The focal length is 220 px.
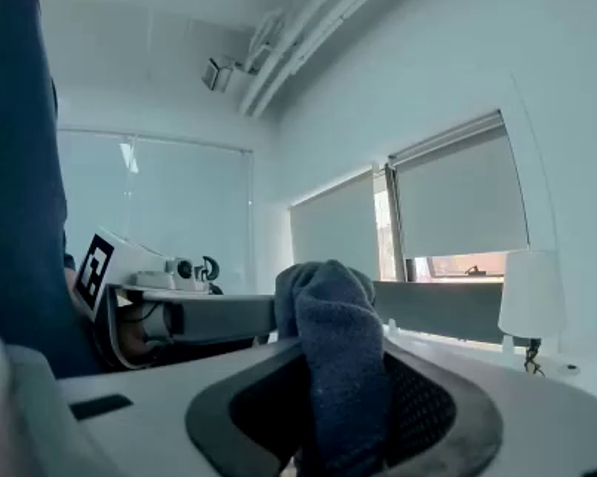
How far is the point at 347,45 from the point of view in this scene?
58.27 inches

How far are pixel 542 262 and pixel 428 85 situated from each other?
1103 mm

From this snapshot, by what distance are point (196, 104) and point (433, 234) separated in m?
2.65

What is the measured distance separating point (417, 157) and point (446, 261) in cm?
66.5

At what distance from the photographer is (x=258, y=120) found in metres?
2.51

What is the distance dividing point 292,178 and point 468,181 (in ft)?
5.41

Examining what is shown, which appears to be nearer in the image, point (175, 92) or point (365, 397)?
point (365, 397)

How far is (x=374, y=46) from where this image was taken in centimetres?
123.0

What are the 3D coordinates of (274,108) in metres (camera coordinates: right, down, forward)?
(-0.349, -1.593, 2.587)

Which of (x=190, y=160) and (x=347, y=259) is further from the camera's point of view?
(x=190, y=160)

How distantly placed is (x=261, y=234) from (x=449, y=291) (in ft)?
6.56

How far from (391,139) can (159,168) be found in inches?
84.59

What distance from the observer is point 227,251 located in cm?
233.6

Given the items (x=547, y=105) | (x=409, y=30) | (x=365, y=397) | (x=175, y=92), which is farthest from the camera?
(x=175, y=92)

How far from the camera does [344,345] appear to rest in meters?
0.09

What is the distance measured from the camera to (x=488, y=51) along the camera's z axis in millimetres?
594

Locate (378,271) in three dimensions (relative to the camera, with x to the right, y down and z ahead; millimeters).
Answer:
(519, 225, 1397)

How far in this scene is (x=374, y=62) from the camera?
1.24 metres

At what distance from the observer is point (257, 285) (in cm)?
242.7

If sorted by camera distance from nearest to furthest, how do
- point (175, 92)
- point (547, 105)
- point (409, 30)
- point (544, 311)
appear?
point (544, 311), point (547, 105), point (409, 30), point (175, 92)

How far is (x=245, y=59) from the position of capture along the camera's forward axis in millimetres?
2172

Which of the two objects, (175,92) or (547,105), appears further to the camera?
(175,92)

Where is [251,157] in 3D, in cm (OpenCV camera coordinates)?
(-55.2, -89.4, 247.2)
